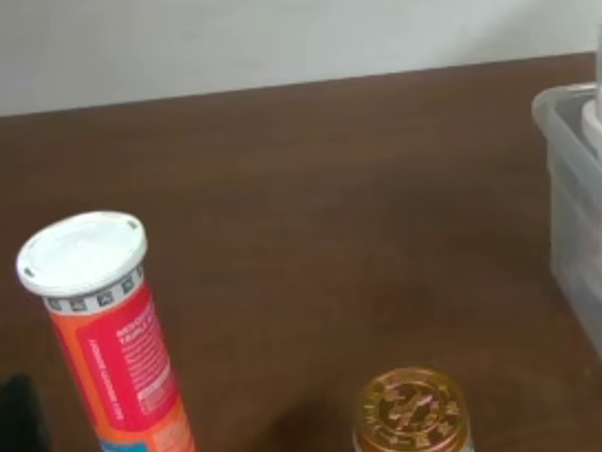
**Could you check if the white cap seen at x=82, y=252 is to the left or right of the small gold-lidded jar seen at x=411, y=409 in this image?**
left

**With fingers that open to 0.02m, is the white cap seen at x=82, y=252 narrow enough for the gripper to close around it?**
no

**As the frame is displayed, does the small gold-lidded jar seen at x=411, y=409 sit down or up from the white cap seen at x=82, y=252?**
down

